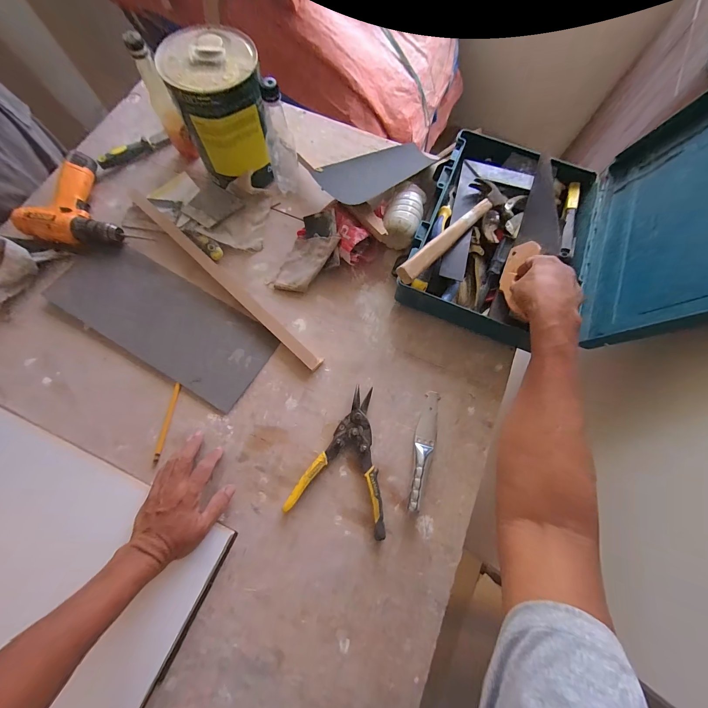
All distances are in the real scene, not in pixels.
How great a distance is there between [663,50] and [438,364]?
135.7 cm

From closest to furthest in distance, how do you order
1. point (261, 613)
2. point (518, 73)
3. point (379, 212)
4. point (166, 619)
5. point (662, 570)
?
1. point (662, 570)
2. point (166, 619)
3. point (261, 613)
4. point (379, 212)
5. point (518, 73)

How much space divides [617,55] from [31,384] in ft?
6.461

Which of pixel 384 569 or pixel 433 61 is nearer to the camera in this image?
pixel 384 569

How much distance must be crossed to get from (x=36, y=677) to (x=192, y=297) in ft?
1.699

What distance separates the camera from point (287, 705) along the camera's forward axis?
412mm

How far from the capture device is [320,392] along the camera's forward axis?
0.544 metres

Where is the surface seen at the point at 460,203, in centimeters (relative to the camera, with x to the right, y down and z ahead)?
(21.3, -30.2, 60.0)

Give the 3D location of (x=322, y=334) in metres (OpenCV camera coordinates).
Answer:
(-0.061, -0.037, 0.577)

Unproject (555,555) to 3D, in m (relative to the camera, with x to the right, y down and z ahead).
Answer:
(0.178, 0.178, 0.264)

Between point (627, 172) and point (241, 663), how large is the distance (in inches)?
40.80

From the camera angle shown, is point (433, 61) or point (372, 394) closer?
point (372, 394)

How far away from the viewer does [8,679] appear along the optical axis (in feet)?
0.864

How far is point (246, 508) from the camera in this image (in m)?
0.485

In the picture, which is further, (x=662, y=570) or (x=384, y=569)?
(x=384, y=569)

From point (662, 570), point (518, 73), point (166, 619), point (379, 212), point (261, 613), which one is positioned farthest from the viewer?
point (518, 73)

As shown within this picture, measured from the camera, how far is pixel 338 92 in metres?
1.028

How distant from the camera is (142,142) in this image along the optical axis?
66.7 centimetres

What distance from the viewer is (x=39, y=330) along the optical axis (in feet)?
1.835

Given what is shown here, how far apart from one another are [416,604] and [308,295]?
1.800 feet

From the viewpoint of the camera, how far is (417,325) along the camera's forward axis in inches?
23.35

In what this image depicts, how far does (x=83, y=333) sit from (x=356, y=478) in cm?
57.7

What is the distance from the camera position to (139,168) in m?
0.659
